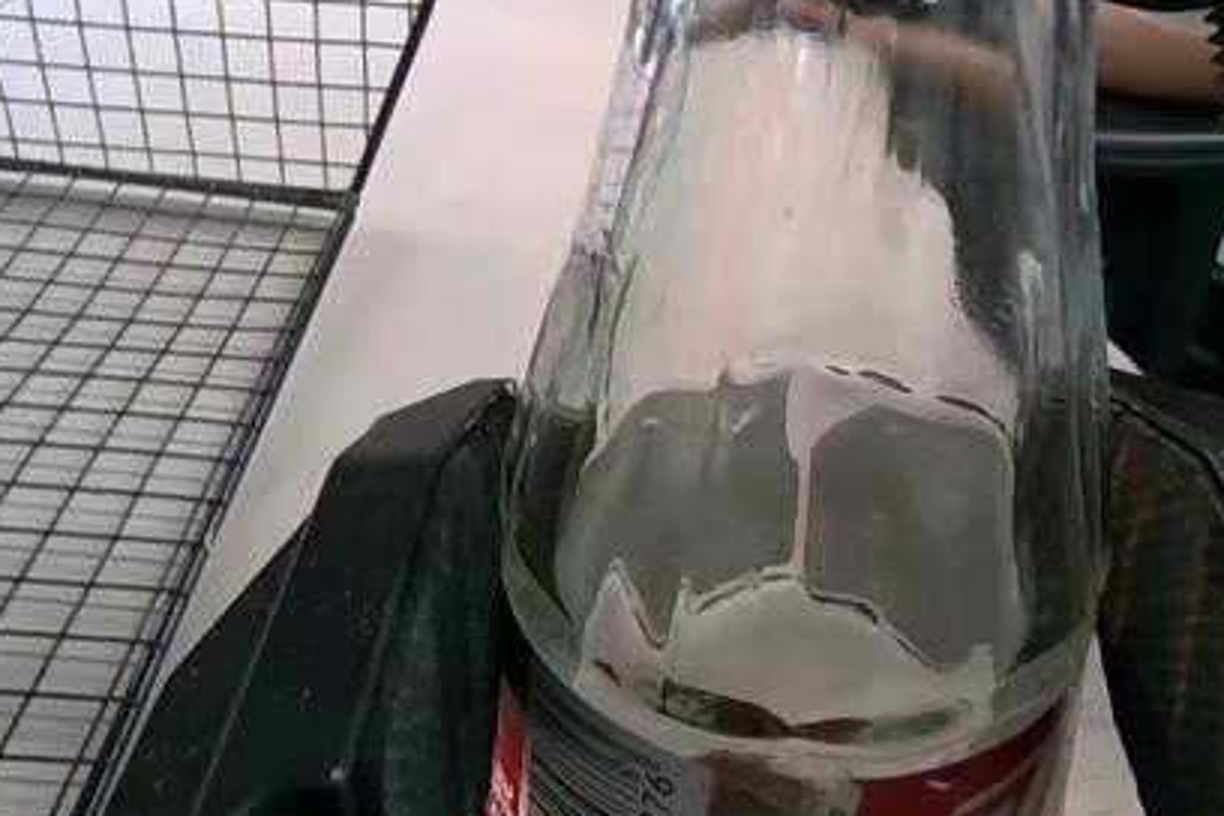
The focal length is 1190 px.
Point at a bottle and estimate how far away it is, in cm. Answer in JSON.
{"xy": [757, 703], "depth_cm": 7.5}
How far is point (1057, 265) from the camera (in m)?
0.076
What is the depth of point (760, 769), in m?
0.075
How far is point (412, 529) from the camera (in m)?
0.073
